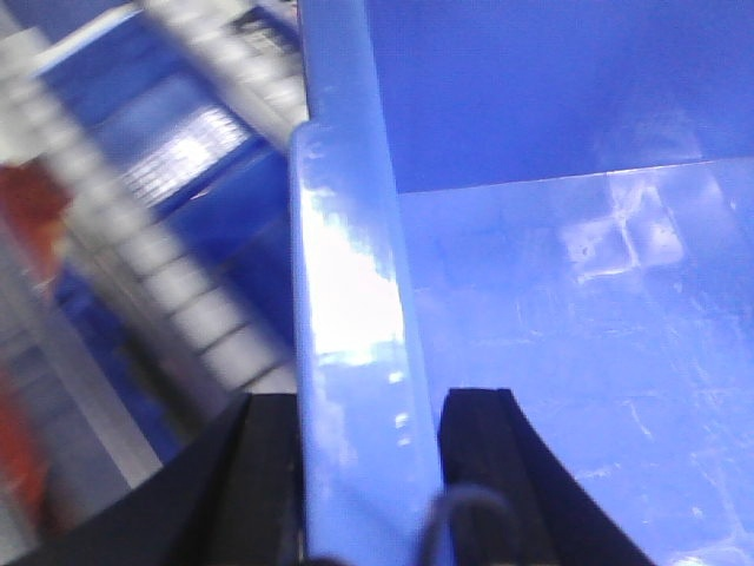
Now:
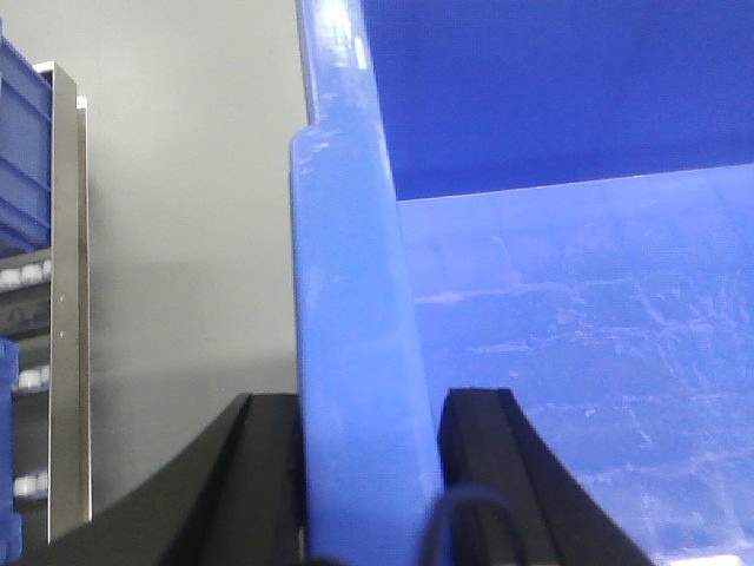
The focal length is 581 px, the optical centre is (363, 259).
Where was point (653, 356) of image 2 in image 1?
[653, 353]
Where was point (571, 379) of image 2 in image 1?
[572, 375]
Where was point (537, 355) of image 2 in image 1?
[538, 352]
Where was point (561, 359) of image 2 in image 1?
[562, 356]
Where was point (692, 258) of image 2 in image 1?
[692, 256]
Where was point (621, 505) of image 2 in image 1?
[622, 501]
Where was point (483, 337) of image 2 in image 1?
[484, 335]
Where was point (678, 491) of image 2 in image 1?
[678, 487]
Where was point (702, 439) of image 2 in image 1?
[703, 435]
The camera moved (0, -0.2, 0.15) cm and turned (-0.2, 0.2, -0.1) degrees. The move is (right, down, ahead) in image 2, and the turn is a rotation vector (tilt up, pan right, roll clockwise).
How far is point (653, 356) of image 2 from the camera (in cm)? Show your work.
In image 1: (653, 353)
Lens distortion: small
With the camera's turn undone = (653, 353) rotated by (0.2, -0.2, 0.1) degrees = (650, 351)
Parallax in y = 351 − 356 = -5 px, too small to triangulate
Depth ≈ 28.4 cm
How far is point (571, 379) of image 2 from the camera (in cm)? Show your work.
In image 1: (572, 375)
Lens distortion: small
With the camera's turn undone = (572, 375) rotated by (0.2, -0.2, 0.1) degrees = (569, 373)
Parallax in y = 373 − 379 = -6 px, too small to triangulate
Depth ≈ 28.0 cm
